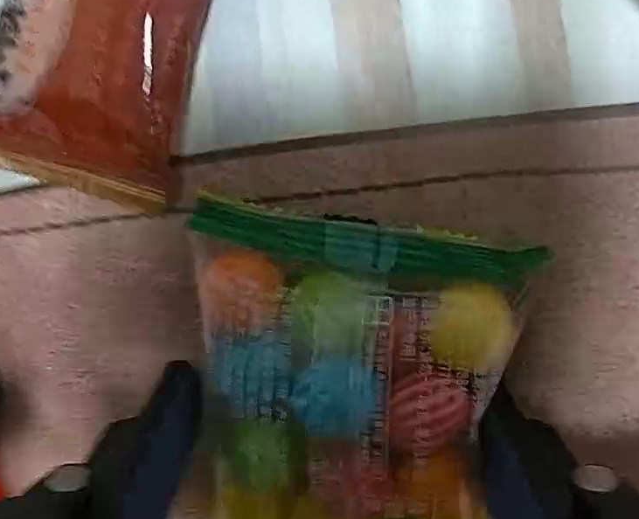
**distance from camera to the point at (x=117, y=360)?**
approximately 12.1 cm

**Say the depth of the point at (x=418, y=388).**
approximately 9.1 cm

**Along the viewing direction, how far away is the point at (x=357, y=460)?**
approximately 9.5 cm

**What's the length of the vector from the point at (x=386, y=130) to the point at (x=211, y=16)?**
approximately 4.2 cm

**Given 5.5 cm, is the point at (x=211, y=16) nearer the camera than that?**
no

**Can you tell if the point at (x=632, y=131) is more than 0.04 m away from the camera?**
yes

